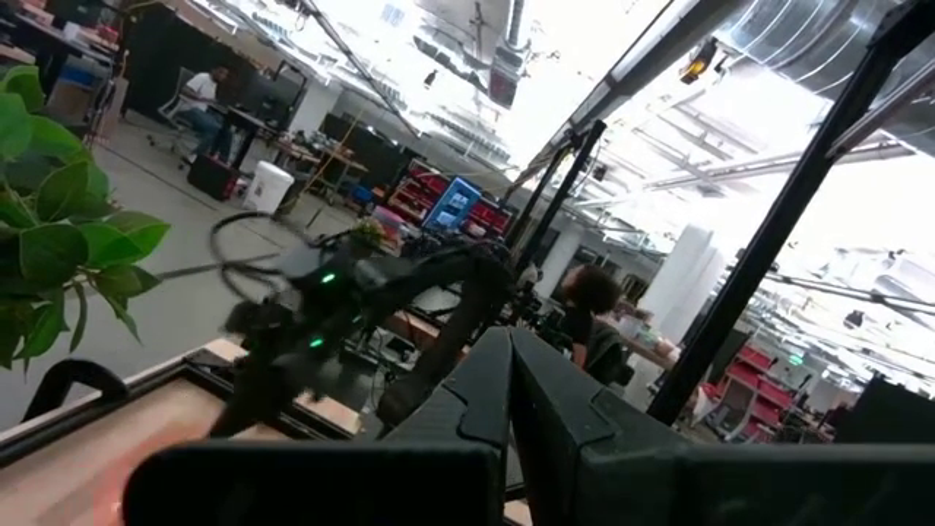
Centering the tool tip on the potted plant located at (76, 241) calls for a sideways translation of 7.4 in to the left.
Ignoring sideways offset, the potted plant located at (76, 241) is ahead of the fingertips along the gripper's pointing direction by 4.1 in.
